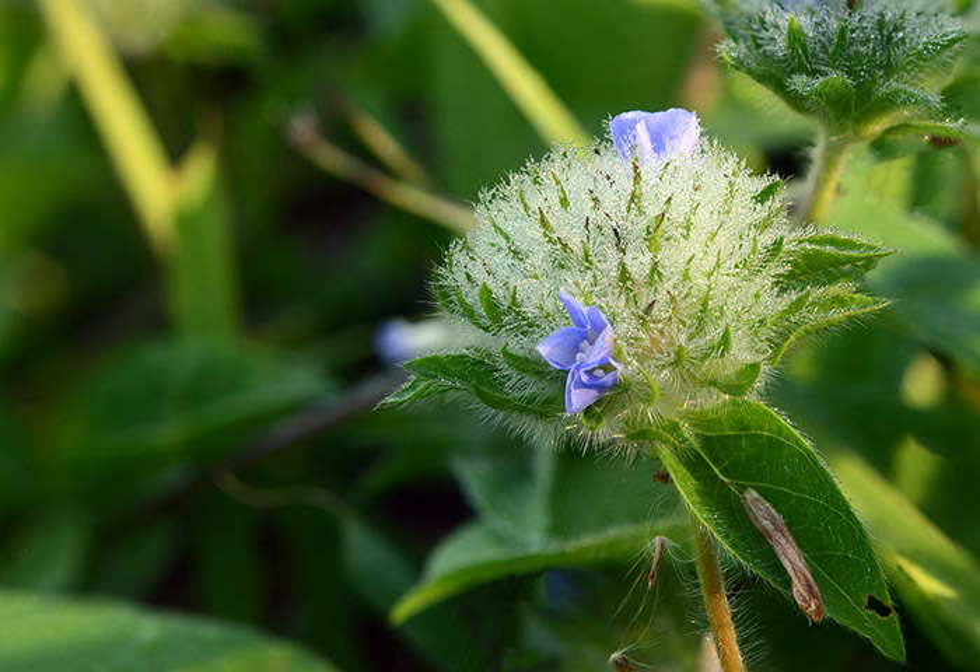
Measured from the camera, the farther of the hairy leaf seen at [801, 503] and the green leaf seen at [517, 557] is the green leaf.
As the crow flies, the hairy leaf seen at [801, 503] to the green leaf seen at [517, 557] is 34 mm.
